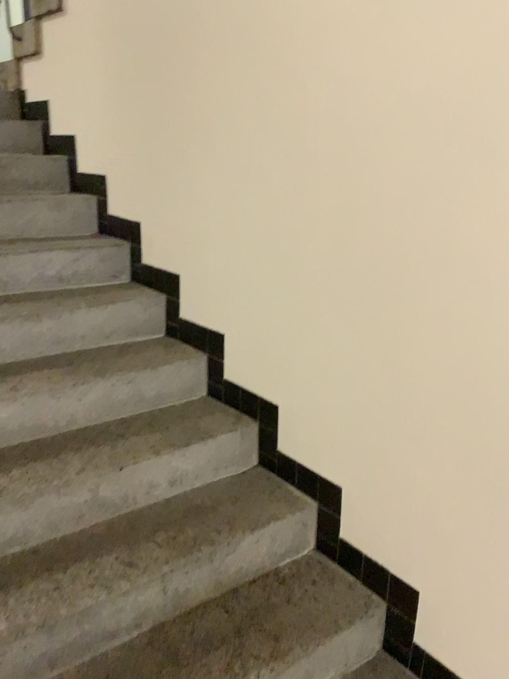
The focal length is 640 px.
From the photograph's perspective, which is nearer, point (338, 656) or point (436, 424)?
point (436, 424)

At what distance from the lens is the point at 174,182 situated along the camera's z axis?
2.32 meters

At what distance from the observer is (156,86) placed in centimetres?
231

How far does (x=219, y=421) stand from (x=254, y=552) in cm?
48

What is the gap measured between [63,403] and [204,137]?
983 mm

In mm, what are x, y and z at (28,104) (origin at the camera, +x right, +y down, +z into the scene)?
(-1190, -1233, 3353)

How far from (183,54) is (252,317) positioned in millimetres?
922

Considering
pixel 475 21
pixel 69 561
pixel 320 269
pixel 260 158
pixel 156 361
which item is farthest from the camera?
pixel 156 361

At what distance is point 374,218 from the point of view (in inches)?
62.9

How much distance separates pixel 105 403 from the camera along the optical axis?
208 centimetres

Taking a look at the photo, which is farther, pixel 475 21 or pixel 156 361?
pixel 156 361

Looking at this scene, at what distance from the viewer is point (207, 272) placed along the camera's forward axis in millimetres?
2232

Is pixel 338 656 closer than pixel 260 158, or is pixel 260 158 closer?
pixel 338 656

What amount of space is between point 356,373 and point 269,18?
102 cm

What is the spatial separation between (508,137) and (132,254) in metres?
1.73

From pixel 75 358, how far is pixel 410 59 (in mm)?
1460

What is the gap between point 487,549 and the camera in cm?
147

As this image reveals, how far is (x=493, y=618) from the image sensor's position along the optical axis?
1478 mm

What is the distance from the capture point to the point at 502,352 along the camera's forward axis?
1.36 meters

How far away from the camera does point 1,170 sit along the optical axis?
2893 mm

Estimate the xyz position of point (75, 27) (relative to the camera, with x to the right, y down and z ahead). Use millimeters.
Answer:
(-781, -1365, 2789)

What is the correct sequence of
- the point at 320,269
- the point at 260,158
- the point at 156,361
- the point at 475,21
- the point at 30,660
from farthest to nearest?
1. the point at 156,361
2. the point at 260,158
3. the point at 320,269
4. the point at 30,660
5. the point at 475,21

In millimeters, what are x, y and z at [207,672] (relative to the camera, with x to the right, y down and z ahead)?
(-113, 795, 1519)
